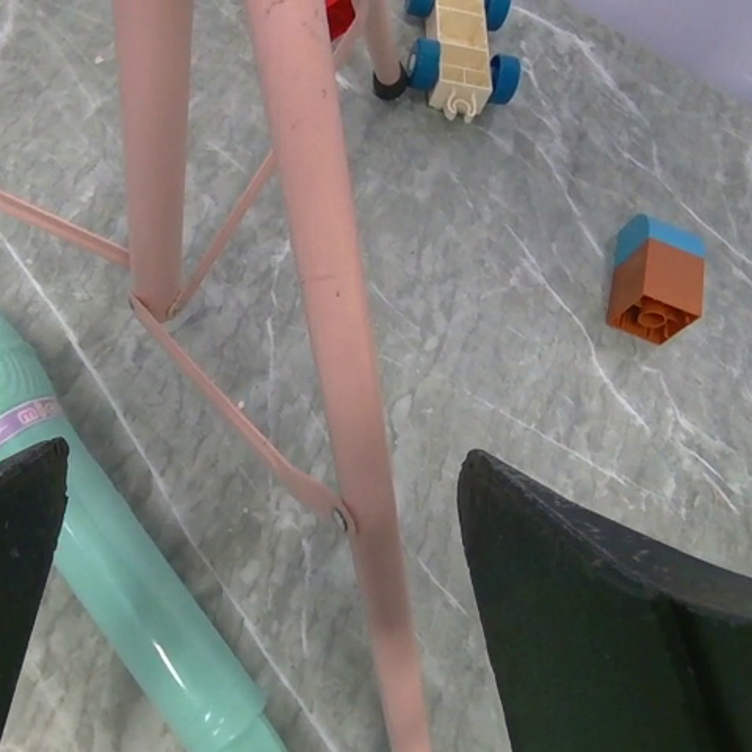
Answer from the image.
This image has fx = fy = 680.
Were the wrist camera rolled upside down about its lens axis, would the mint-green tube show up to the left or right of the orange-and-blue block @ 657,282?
Right.
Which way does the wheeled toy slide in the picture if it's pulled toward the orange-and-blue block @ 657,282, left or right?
Right.
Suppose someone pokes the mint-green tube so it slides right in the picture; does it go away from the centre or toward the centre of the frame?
Toward the centre.
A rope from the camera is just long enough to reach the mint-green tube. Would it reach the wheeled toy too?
No.
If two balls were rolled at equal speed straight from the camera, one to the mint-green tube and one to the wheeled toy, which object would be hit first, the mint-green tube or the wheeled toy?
The mint-green tube.
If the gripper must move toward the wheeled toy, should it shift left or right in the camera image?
Right.
